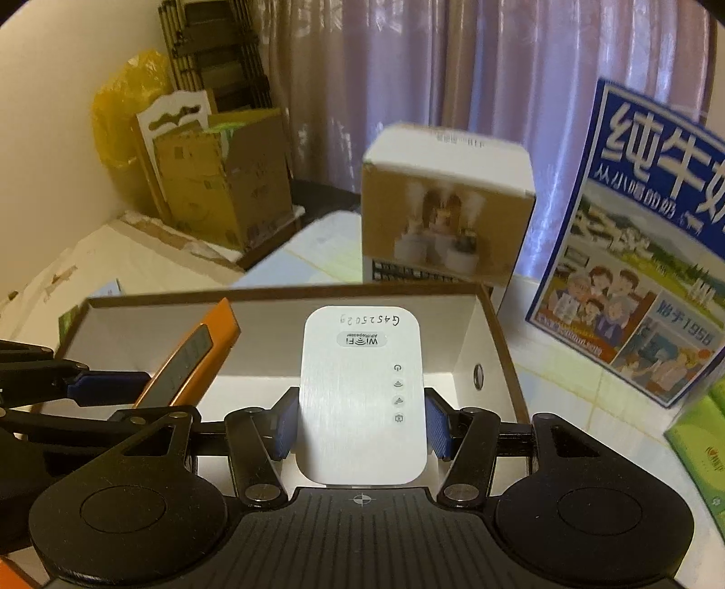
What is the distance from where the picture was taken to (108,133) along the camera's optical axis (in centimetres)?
86.8

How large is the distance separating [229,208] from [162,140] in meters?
0.381

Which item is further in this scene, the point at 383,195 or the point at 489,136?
the point at 489,136

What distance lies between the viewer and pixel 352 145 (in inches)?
54.43

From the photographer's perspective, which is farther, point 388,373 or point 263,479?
point 388,373

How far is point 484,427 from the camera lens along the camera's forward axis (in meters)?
0.083

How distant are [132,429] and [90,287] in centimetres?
111.6

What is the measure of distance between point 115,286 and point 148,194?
0.712 meters

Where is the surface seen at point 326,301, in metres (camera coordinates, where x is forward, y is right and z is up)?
(0.240, -0.027, 0.008)

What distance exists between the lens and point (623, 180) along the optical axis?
20.1 cm

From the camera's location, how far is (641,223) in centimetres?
20.7

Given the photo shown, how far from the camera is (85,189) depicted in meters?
0.995

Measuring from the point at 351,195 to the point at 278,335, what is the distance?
1.382 meters

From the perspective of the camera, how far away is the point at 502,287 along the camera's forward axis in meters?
0.268

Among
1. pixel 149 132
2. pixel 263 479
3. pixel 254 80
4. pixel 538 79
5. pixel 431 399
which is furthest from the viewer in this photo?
pixel 254 80

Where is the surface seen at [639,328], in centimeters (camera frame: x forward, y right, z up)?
(25.4, 27.5, -1.6)

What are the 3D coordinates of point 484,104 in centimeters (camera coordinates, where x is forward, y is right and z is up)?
(93.6, 40.8, 70.4)

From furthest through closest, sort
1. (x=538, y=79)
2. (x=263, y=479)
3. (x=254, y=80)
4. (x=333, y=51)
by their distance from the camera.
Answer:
(x=254, y=80), (x=333, y=51), (x=538, y=79), (x=263, y=479)

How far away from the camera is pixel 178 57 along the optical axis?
959 millimetres

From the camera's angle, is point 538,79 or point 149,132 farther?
point 149,132

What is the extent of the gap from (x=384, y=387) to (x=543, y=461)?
0.076m

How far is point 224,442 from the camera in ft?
0.277

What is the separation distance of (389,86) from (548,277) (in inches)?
45.44
